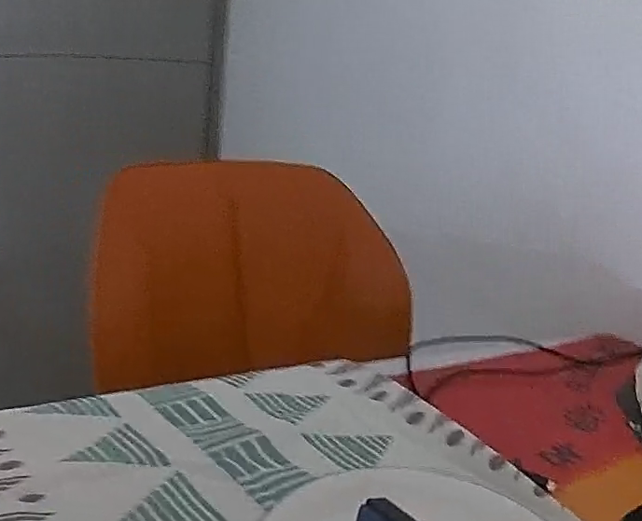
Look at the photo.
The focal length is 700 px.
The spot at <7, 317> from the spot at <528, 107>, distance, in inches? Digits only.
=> 52.2
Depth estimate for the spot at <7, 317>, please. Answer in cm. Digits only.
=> 164.5
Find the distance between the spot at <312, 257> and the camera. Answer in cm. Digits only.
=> 96.7
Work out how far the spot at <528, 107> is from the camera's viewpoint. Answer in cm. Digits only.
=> 109.2
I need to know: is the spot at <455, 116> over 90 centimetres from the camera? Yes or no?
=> yes
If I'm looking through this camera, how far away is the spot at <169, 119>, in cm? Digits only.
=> 180.1
